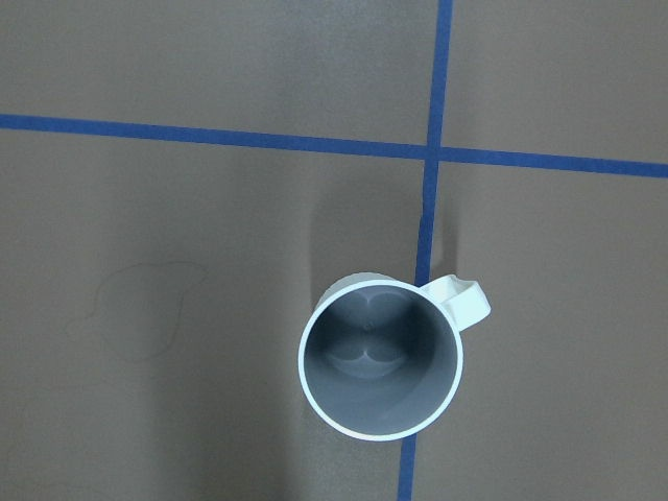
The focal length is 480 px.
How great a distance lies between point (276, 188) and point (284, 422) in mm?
166

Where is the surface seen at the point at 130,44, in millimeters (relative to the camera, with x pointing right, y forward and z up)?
(-143, 336, 143)

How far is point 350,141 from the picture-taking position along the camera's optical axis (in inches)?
13.33

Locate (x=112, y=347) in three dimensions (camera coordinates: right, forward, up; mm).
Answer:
(-158, 342, -69)

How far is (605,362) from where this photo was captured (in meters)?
0.343

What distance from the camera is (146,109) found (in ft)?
1.108

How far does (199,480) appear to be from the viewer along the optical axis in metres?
0.344

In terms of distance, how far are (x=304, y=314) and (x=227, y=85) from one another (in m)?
0.170

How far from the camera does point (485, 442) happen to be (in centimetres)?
34.5

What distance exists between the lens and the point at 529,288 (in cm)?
34.2

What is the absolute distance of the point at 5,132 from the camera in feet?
1.108

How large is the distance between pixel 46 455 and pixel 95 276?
5.27 inches

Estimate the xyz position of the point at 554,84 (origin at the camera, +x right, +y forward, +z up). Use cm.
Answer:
(15.4, 33.8, 11.6)

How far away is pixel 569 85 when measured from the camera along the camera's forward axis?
0.338 metres

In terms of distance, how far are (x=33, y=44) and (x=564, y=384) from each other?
44.4cm

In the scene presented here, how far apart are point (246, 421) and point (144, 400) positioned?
0.243 feet

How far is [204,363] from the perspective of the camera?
13.48 inches

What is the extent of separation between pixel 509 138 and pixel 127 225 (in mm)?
275
